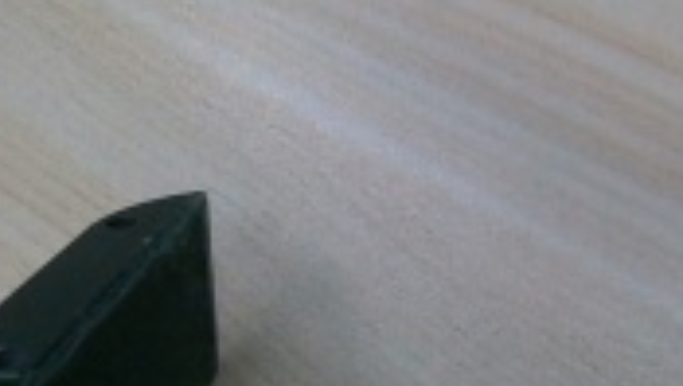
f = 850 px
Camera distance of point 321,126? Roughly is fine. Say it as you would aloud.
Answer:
Twelve centimetres.
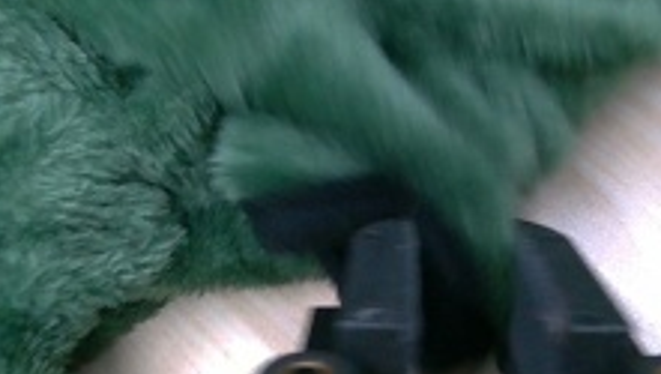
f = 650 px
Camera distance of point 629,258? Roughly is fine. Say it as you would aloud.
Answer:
Twelve centimetres.
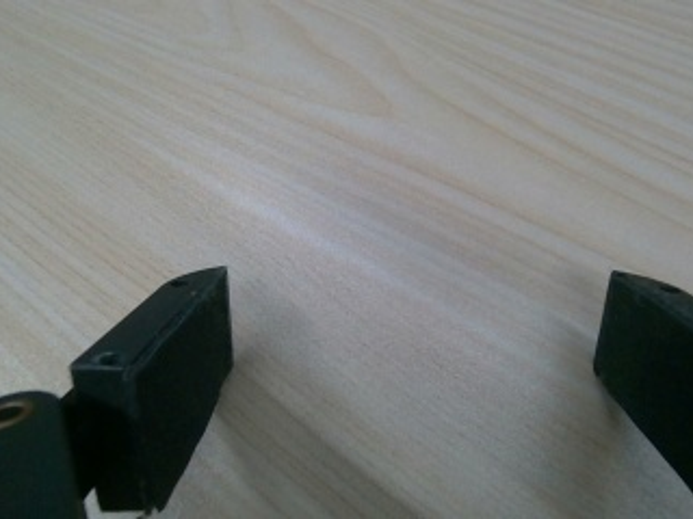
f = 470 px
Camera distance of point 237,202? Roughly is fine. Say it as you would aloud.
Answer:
Thirteen centimetres.
